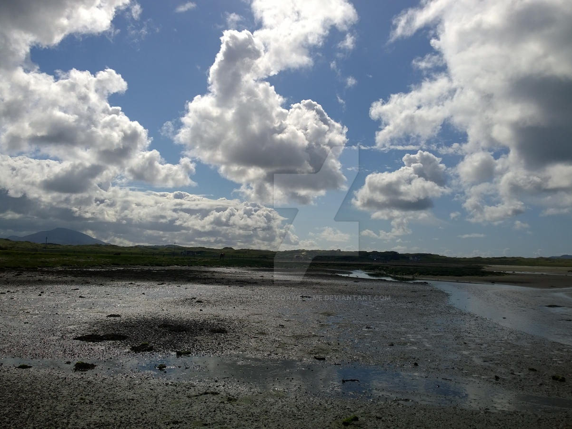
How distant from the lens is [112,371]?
12.3 meters

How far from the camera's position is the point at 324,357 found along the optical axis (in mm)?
14366

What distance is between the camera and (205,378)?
1176 cm

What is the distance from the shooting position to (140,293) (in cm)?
3293

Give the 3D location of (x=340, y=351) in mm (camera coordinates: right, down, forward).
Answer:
(2033, 5040, 15420)

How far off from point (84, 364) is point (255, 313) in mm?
12113

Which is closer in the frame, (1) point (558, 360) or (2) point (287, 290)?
(1) point (558, 360)

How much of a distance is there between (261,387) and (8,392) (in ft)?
19.1

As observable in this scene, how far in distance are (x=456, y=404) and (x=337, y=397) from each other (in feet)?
9.59

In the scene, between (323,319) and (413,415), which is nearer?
(413,415)

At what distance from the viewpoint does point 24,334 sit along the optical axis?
16.5 metres

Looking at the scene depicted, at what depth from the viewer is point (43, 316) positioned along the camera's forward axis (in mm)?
20528

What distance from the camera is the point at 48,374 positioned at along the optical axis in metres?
11.7

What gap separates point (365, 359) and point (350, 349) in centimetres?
142

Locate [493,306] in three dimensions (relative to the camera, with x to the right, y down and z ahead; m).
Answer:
(15.03, 6.73, 29.63)

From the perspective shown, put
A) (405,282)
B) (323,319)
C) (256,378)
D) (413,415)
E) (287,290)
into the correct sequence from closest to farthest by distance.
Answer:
1. (413,415)
2. (256,378)
3. (323,319)
4. (287,290)
5. (405,282)

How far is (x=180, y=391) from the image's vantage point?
1064 centimetres

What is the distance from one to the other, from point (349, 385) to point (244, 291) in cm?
2605

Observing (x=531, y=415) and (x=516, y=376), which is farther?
(x=516, y=376)

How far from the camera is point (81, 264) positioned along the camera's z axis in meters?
73.2

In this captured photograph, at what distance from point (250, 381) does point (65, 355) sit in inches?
246

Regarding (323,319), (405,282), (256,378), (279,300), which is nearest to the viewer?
(256,378)

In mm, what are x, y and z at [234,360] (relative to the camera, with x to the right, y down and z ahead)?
(-1645, 4748, 13876)
